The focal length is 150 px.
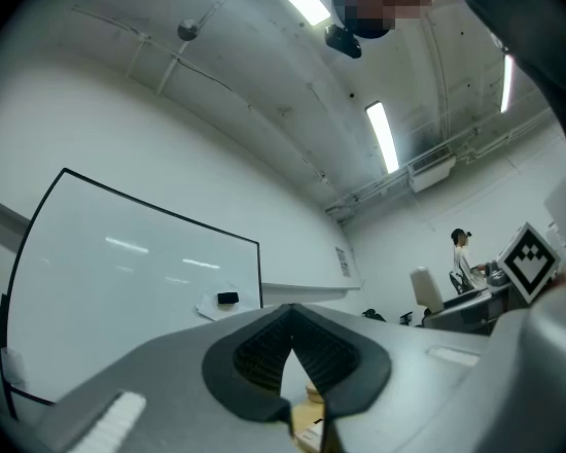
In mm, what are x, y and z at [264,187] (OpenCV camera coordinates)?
(-246, -523, 2071)

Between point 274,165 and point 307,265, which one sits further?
point 274,165

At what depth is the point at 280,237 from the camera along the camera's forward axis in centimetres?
172.8

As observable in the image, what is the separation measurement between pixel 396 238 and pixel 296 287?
113.03 inches

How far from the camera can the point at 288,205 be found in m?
2.321

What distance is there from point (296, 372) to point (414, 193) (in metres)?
4.380

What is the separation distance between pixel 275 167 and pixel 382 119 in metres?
1.786

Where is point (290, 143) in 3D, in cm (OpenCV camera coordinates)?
(9.8, -121.6, 212.4)

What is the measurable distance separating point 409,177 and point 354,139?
6.134 ft

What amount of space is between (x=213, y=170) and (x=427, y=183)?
4196mm

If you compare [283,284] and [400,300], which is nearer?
[283,284]

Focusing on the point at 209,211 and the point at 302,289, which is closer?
the point at 209,211

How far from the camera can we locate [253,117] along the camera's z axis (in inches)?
73.91

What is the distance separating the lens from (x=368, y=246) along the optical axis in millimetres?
3344

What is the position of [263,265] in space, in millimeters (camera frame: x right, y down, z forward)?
(-167, 333, 1311)

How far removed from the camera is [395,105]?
1.820m

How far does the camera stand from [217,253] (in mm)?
837

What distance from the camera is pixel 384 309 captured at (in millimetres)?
2556

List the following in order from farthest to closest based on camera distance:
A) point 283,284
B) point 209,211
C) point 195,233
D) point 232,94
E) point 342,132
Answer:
point 342,132 > point 232,94 > point 283,284 > point 209,211 > point 195,233

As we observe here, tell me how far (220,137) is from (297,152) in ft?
3.626

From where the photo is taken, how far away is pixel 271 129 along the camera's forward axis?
1.958 metres

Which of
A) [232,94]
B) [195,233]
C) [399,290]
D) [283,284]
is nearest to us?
[195,233]

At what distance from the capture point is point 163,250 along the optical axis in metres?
0.619
